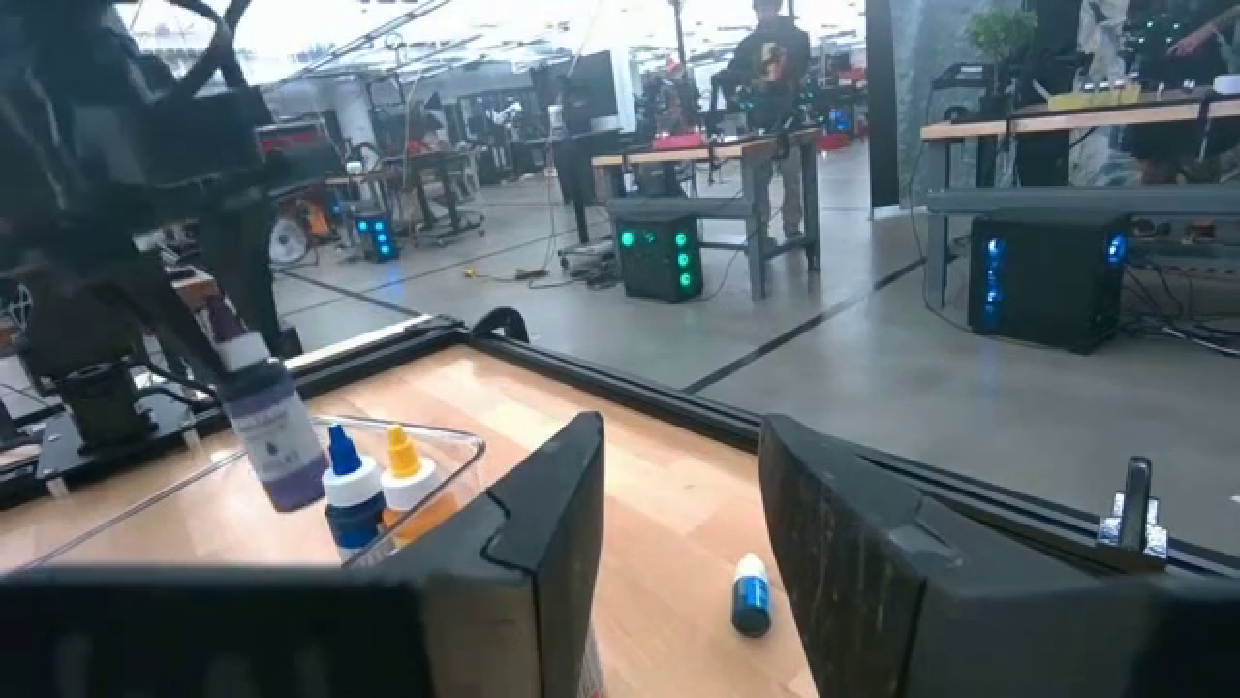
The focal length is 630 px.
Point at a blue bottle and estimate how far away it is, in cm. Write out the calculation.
Position in the image: (351, 477)
Opposite edges: (325, 494), (381, 487)
Size in pixels = sqrt((381 - 325)**2 + (494 - 487)**2) = 56 px
Physical size ~ 2.8 cm
Distance = focal length * physical size / size in pixels = 630 * 2.8 / 56 = 31.5 cm
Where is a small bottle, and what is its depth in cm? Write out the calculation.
Position in the image: (264, 408)
Opposite edges: (209, 298), (311, 501)
Size in pixels = sqrt((311 - 209)**2 + (501 - 298)**2) = 227 px
Physical size ~ 11.8 cm
Distance = focal length * physical size / size in pixels = 630 * 11.8 / 227 = 32.7 cm
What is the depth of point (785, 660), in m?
0.284
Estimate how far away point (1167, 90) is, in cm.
215.6
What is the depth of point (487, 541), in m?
0.062
